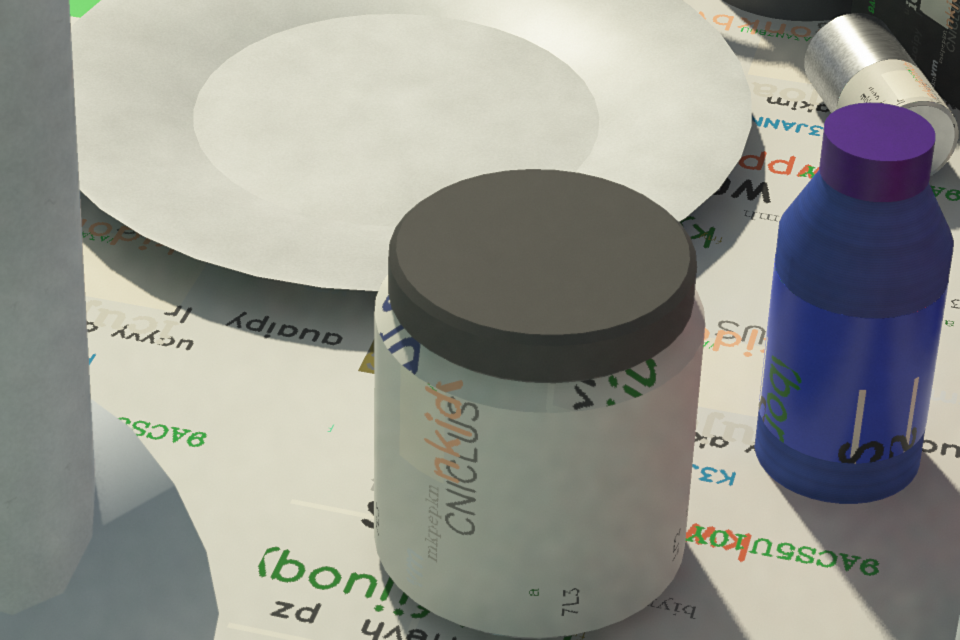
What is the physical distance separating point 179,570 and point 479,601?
0.609 feet

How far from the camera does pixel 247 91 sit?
93.0 centimetres

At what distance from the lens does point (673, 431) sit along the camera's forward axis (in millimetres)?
685

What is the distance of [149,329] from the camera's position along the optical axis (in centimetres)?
82.1

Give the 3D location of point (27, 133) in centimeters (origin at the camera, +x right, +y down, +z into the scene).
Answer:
(-7.6, -3.1, 44.6)

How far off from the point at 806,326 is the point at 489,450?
0.112 metres

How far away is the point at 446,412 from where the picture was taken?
669mm

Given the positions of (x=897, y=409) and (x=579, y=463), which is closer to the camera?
(x=579, y=463)

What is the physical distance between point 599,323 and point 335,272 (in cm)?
18.5

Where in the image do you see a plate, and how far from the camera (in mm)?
[384, 116], 919 mm

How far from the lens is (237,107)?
0.921m

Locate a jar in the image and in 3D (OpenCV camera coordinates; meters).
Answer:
(535,402), at (0.014, 0.020, 0.660)

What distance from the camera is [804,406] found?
2.450 ft

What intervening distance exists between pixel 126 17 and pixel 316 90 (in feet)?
0.253

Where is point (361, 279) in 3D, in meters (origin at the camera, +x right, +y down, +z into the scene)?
(-0.037, -0.012, 0.821)

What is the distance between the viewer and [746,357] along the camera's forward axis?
2.682ft

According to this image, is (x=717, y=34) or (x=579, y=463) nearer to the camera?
(x=579, y=463)

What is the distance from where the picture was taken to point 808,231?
0.724 m

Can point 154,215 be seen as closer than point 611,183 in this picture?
No
